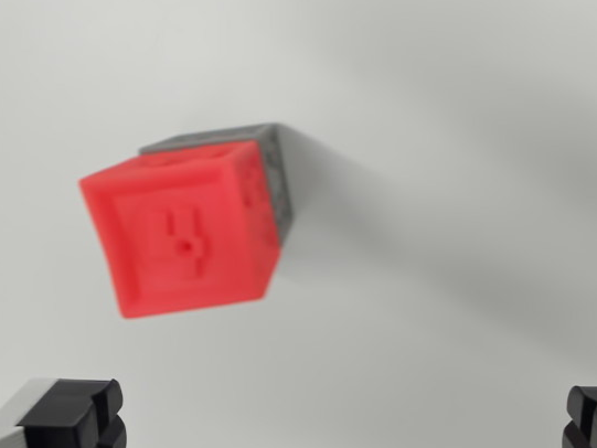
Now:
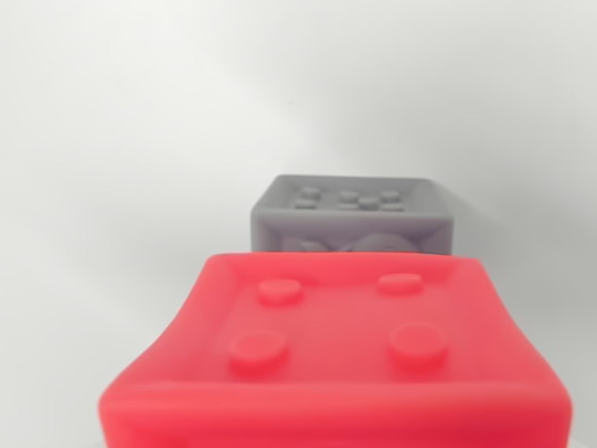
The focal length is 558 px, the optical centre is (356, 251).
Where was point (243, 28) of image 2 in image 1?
[132, 43]
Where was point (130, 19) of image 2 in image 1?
[61, 50]
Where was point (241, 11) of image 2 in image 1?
[129, 32]
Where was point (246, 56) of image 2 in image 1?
[138, 61]
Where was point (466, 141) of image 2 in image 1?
[293, 92]
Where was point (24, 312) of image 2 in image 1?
[30, 259]
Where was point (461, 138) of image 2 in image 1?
[290, 91]
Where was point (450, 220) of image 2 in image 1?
[258, 136]
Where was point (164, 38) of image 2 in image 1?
[85, 58]
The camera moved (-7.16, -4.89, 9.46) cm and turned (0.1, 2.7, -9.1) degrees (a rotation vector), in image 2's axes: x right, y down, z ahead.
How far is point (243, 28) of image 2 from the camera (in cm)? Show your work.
In image 1: (132, 43)
Lens distortion: small
Without the rotation = (132, 43) rotated by (-0.1, -2.7, 9.1) degrees = (138, 5)
Parallax in x = 138 - 243 = -105 px
Pixels from centre = 138 - 356 = -218 px
Depth = (focal length × move right - pixels from centre × move ahead) / parallax = (558 × (-7.16) - (-218) × 9.46) / (-105) = (-3995.28 - (-2062.28)) / (-105) = -1933 / (-105) = 18.4 cm
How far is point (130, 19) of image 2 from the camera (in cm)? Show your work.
In image 1: (61, 50)
Lens distortion: small
Without the rotation = (61, 50) rotated by (-0.1, -2.7, 9.1) degrees = (64, -1)
Parallax in x = 64 - 130 = -66 px
Pixels from centre = 64 - 356 = -292 px
Depth = (focal length × move right - pixels from centre × move ahead) / parallax = (558 × (-7.16) - (-292) × 9.46) / (-66) = (-3995.28 - (-2762.32)) / (-66) = -1232.96 / (-66) = 18.7 cm
